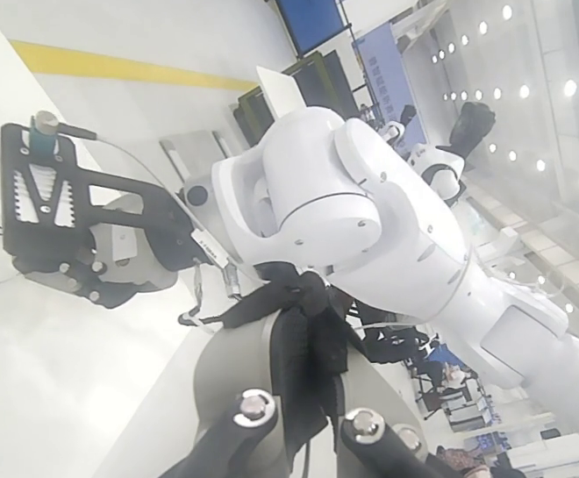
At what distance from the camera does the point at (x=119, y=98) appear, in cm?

196.7 cm

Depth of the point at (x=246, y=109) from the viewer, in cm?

308.8 cm

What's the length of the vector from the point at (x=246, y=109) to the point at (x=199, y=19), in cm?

94.5 cm

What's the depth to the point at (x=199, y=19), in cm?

353.2 cm

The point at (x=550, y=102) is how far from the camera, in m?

5.848 m

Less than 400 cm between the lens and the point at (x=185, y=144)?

yes

